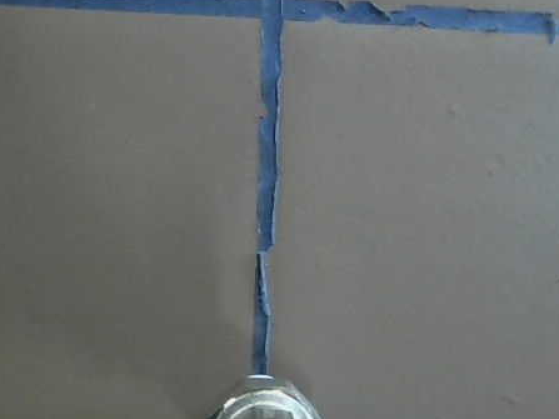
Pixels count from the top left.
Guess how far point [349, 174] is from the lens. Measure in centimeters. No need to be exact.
Close to 25 cm.
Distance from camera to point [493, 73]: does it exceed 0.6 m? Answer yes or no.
No
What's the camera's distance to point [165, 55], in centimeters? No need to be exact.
Roughly 25 cm.
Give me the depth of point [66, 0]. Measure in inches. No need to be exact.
10 in or so.
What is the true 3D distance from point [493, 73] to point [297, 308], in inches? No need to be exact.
Roughly 5 in in a straight line.
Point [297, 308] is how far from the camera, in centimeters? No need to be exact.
Approximately 25 cm.
